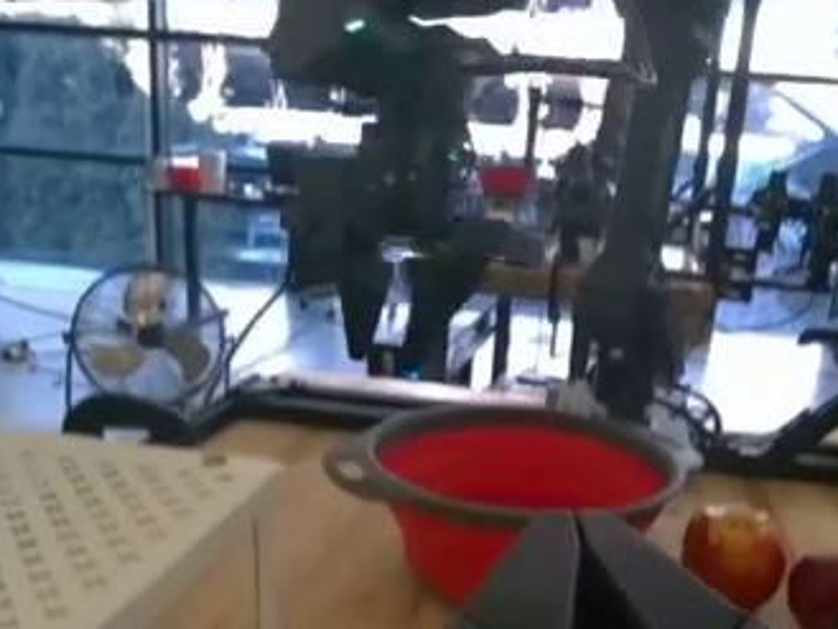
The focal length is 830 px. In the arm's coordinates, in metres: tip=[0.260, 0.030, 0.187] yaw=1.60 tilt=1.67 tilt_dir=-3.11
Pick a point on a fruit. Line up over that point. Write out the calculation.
Fruit: at (734, 556)
Where the gripper would land: below the image
Gap right in the image ~ 0.137 m
Gap up in the image ~ 0.359 m
Image right, in the arm's axes = (cos(yaw), sin(yaw)) = (cos(1.60), sin(1.60)) = (-0.029, 1.000)
Image up, in the arm's axes = (-sin(yaw), cos(yaw)) = (-1.000, -0.029)
Move = gap right * image right + gap up * image up = 0.137 * (-0.029, 1.000) + 0.359 * (-1.000, -0.029) = (-0.363, 0.127) m
Goal = tip + move = (0.260, 0.030) + (-0.363, 0.127) = (-0.103, 0.157) m
Distance to move = sqrt((-0.363)**2 + 0.127**2) = 0.385 m
Already lined up (within 0.02 m)? 0.385 >= 0.02, so no
